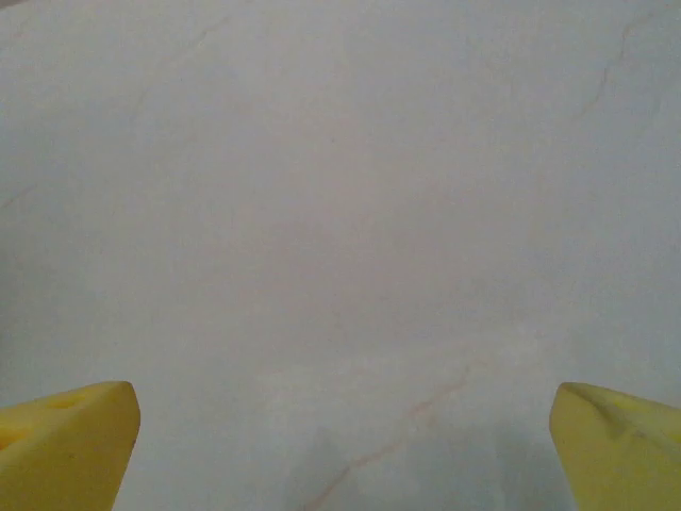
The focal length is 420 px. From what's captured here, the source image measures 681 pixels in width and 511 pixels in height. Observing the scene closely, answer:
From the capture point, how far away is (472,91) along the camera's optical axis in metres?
0.21

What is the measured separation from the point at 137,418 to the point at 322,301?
0.09 meters

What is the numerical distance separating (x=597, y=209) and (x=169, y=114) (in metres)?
0.23

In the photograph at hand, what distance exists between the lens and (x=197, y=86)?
0.847 feet

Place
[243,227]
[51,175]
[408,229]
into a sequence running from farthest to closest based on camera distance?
1. [51,175]
2. [243,227]
3. [408,229]

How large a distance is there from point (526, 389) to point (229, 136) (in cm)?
19.2

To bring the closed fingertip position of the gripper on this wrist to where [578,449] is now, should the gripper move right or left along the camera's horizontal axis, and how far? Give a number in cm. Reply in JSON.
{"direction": "right", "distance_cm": 4.8}

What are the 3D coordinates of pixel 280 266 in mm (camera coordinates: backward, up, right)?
(-191, -5, -26)

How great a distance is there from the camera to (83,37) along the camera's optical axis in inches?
12.23

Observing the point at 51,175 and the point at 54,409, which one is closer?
the point at 54,409

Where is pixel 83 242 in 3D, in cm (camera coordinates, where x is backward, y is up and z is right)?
(-22.4, 0.7, -13.8)

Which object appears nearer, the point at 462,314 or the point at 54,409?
the point at 54,409

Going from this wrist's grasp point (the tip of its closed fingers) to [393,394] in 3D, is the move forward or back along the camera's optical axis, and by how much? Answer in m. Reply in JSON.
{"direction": "forward", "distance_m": 0.063}

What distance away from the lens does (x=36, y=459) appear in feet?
0.22

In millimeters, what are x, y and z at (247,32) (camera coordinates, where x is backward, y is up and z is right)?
(-271, 145, -59)

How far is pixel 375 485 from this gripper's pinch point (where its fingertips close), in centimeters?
7.1

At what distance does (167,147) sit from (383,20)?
0.485 ft

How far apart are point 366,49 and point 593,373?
200 mm

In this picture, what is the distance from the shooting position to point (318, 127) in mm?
222

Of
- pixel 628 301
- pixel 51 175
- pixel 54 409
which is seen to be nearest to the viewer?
pixel 54 409

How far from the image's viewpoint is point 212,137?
23.6 cm

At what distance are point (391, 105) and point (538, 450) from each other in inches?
6.63

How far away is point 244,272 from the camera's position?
19.4cm

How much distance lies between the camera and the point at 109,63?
0.29m

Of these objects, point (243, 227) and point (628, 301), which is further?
point (243, 227)

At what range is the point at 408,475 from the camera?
14.5 cm

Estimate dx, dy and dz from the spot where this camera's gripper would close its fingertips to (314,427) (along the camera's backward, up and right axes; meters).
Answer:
(-0.064, -0.032, -0.010)
